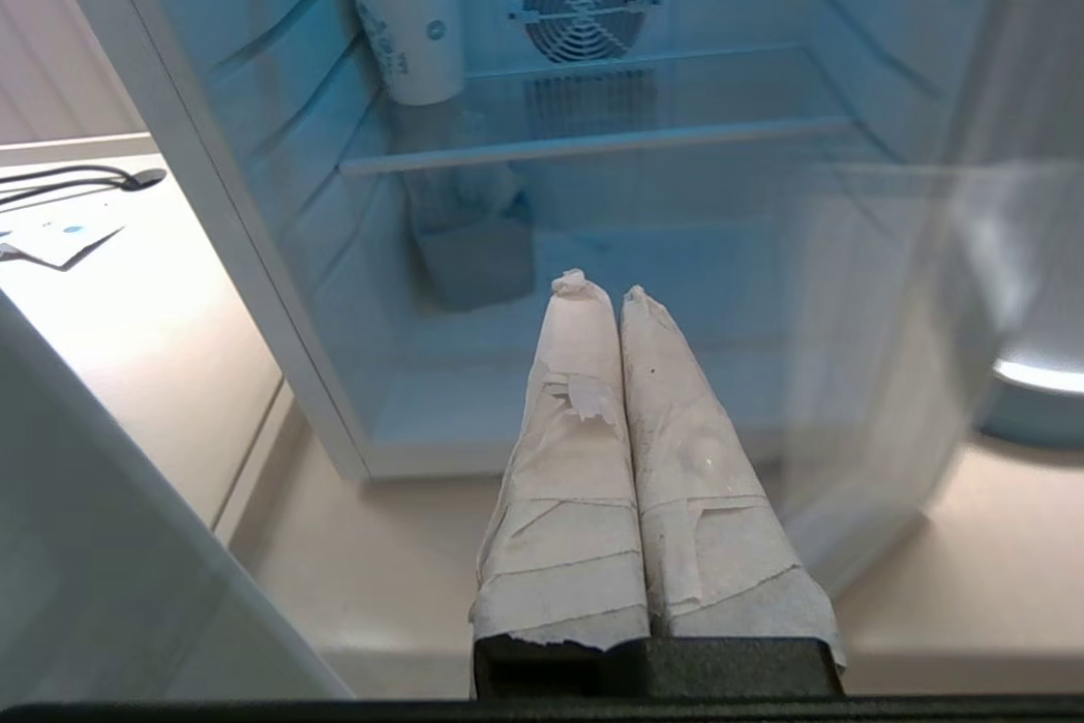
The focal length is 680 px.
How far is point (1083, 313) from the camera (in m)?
0.51
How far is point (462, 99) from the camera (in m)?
0.46
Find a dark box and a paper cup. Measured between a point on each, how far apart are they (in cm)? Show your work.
Dark box: at (473, 258), depth ≈ 49.1 cm
Paper cup: at (411, 40), depth ≈ 41.4 cm
Gap across the image ≈ 12.6 cm
Depth gap = 49.1 − 41.4 = 7.7 cm
Total distance = √(gap across the image² + depth gap²) = √(12.6² + 7.7²) = 14.8 cm
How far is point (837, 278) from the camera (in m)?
0.42
